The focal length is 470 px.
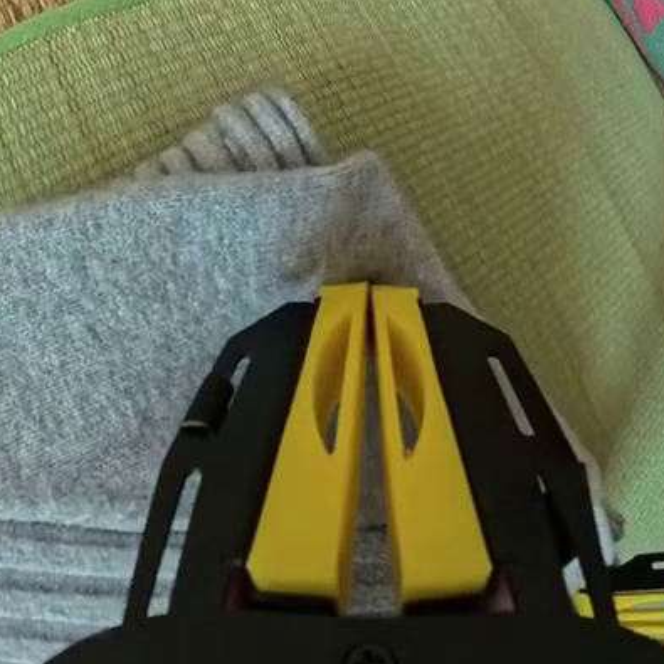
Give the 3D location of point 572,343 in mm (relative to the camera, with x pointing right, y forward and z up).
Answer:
(120, 218, -7)

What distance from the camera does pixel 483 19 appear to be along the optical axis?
223mm

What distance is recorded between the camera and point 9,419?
0.303 feet

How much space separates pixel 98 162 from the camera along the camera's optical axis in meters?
0.149

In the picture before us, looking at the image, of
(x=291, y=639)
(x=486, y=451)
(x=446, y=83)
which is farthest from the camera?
(x=446, y=83)

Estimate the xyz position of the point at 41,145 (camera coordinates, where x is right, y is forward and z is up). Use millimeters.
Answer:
(-104, 142, 64)

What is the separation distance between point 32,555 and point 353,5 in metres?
0.244

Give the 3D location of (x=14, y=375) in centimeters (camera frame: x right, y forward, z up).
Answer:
(-7.1, 9.3, -1.0)

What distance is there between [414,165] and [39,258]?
6.06 inches

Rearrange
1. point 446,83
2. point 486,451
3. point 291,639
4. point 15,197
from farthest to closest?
point 446,83 → point 15,197 → point 486,451 → point 291,639

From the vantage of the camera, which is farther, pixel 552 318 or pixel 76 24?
pixel 552 318

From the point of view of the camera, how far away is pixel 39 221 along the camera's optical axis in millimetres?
90

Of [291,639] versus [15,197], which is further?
[15,197]

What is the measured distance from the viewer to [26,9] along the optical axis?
0.458 ft

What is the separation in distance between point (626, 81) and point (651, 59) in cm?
5.4

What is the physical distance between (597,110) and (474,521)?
292mm

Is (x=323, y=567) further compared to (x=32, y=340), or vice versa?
(x=32, y=340)

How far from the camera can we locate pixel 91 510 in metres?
0.099

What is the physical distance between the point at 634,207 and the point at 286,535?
292 millimetres

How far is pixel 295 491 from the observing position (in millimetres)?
76

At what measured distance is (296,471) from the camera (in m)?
0.079

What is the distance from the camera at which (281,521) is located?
0.072m
